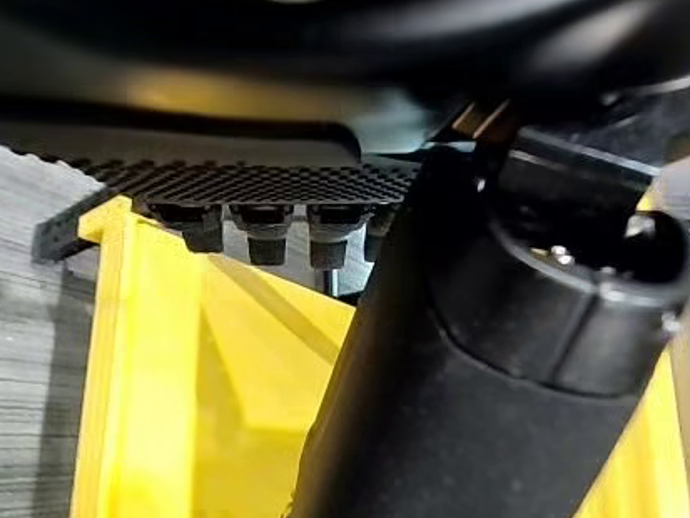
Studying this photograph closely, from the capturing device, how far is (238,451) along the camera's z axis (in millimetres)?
477

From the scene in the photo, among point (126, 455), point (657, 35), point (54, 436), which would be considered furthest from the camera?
point (54, 436)

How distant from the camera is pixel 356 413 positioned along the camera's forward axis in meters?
0.07

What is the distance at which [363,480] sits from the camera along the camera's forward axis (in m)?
0.07

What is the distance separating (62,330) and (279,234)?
528mm

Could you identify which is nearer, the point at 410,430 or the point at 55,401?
the point at 410,430

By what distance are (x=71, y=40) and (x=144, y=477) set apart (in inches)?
16.18

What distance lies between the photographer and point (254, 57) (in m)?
0.05

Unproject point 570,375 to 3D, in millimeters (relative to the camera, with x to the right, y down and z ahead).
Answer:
(25, 13, 57)

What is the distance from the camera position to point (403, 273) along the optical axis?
63 mm

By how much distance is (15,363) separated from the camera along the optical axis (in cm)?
51.5

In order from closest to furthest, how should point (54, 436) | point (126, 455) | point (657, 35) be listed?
point (657, 35) → point (126, 455) → point (54, 436)

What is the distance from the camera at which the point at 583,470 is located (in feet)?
0.20

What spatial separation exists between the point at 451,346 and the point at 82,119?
49 millimetres

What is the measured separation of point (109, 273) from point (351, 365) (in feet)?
1.30

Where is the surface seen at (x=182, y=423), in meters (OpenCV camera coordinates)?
(-0.143, 0.145, 0.427)

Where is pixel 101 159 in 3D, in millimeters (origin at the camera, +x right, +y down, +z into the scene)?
(-33, -13, 66)

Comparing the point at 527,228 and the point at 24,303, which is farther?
the point at 24,303

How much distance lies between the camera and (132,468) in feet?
1.23

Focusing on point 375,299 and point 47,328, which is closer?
point 375,299

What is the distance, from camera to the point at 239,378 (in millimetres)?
499
